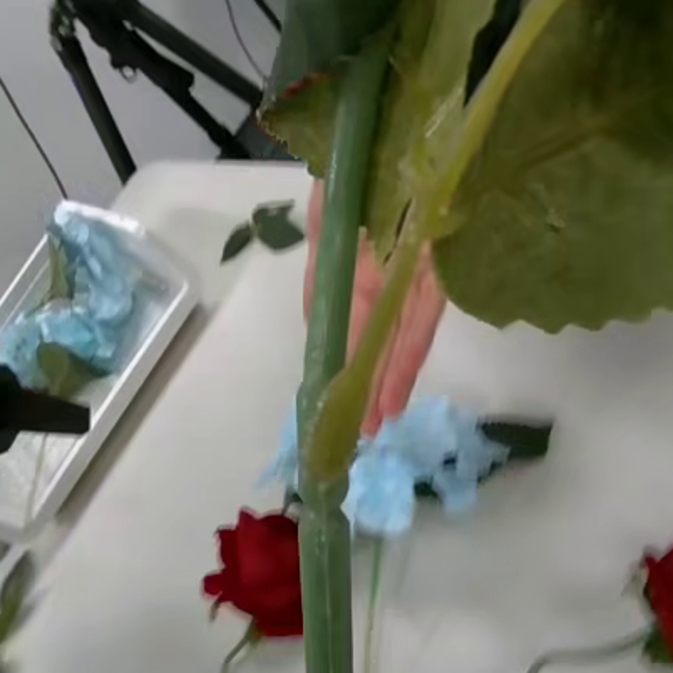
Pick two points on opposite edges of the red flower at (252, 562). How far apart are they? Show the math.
Real size ≈ 7.6 cm
Edge pixels: (252, 514), (252, 621)
Apparent size = 621 − 514 = 107 px
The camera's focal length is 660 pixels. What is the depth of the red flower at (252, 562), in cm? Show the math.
Depth = focal length × real size ÷ apparent size = 660 × 7.6 ÷ 107 = 46.9 cm
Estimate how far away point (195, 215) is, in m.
0.888
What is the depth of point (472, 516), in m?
0.439
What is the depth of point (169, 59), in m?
1.086
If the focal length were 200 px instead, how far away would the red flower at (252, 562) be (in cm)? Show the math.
Depth = focal length × real size ÷ apparent size = 200 × 7.6 ÷ 107 = 14.2 cm
